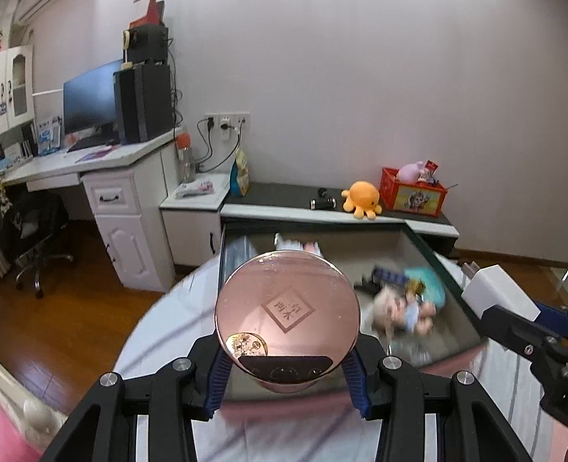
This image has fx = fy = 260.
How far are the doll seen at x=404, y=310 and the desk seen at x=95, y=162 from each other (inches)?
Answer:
45.1
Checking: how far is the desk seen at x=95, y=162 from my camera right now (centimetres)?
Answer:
82.5
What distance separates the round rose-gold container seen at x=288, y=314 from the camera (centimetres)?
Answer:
7.5
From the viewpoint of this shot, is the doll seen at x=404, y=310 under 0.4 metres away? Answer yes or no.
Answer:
Yes.
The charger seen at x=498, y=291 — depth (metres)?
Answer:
0.108
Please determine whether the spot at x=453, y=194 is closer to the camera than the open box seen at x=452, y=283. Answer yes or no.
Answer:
No.
